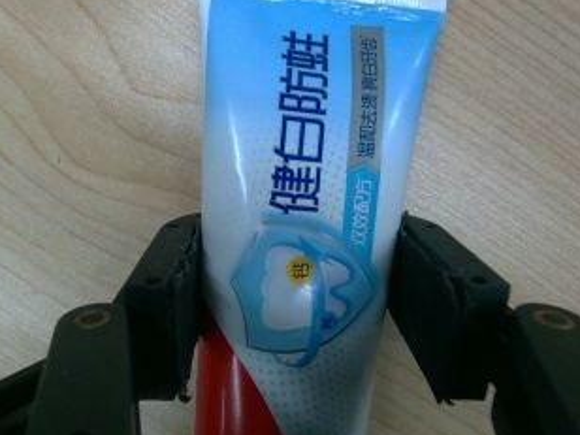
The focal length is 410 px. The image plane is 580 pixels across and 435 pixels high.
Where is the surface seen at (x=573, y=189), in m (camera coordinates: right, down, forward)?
(0.073, -0.007, 0.111)

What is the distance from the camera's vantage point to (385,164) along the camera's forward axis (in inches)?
3.09

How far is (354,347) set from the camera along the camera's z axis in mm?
79

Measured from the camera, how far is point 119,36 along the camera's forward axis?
0.331 feet

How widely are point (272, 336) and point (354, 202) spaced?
0.096 ft

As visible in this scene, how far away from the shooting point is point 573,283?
4.46 inches

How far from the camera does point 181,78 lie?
0.337 feet

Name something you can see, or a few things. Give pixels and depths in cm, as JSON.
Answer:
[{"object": "tube", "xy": [307, 134], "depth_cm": 7.5}]

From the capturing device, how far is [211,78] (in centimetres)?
7.7

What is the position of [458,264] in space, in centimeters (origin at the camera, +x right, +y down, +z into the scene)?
(2.9, 0.8, 7.3)

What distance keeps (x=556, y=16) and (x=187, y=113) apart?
0.096 m

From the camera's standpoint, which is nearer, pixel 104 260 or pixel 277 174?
pixel 277 174

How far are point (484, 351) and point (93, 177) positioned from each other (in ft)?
0.315

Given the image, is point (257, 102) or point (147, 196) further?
point (147, 196)

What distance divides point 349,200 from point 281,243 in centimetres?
1.5

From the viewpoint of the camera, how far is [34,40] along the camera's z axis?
0.100 m

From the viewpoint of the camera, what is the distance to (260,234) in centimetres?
7.6
